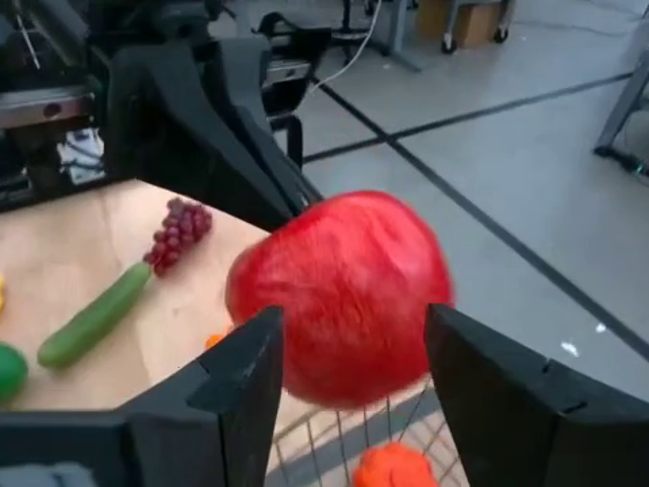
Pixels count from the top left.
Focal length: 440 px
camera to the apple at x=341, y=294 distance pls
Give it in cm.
About 13 centimetres from the camera.
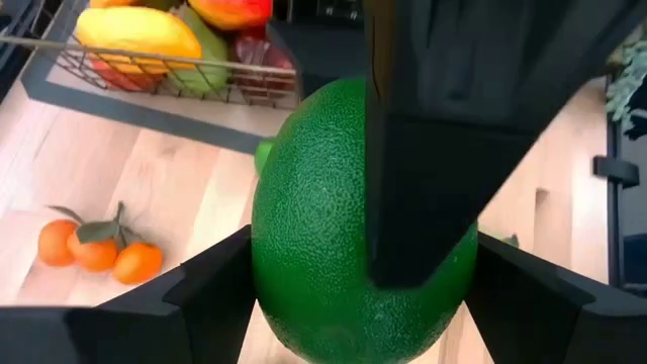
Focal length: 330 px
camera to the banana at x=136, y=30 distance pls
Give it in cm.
About 28 centimetres from the camera.
